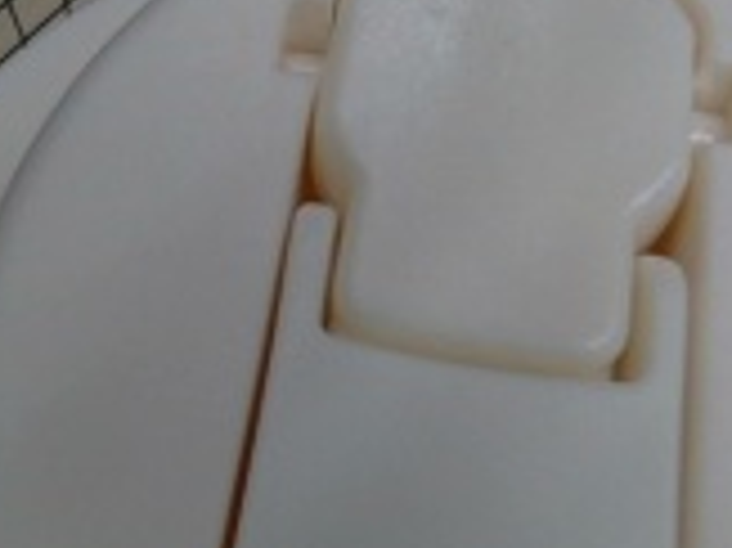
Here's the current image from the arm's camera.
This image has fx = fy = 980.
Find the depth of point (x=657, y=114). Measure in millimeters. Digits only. 67
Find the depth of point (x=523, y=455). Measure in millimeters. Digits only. 55
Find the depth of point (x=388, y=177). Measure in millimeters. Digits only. 63
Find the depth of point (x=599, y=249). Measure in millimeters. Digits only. 61
